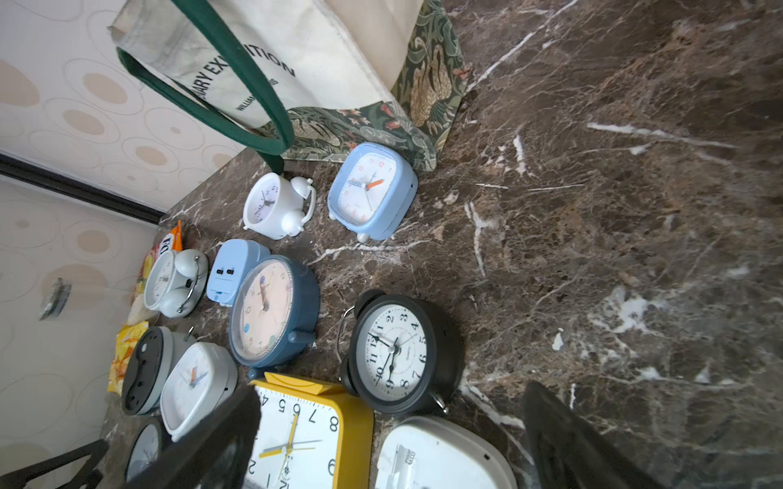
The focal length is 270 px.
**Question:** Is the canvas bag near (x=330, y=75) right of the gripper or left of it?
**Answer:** left

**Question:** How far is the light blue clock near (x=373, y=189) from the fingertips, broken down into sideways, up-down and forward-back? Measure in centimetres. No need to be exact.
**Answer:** left 2, then up 1, then forward 22

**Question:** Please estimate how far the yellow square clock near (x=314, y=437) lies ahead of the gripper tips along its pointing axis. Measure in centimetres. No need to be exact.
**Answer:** 8

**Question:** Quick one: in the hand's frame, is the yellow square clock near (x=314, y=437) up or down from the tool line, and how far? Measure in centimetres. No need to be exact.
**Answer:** down 17

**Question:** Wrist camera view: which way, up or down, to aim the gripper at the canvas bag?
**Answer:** up

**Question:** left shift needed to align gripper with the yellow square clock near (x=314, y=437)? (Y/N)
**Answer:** Y

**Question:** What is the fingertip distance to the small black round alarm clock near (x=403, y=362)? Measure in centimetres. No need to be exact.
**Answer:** 12

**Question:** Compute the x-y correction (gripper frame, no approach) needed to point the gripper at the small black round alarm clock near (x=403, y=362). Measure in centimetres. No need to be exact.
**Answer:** right 1, then down 8

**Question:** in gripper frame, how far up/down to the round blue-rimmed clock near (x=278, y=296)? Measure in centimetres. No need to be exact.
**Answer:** down 11

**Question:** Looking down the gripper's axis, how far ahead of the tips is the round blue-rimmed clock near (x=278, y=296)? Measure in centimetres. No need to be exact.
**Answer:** 20

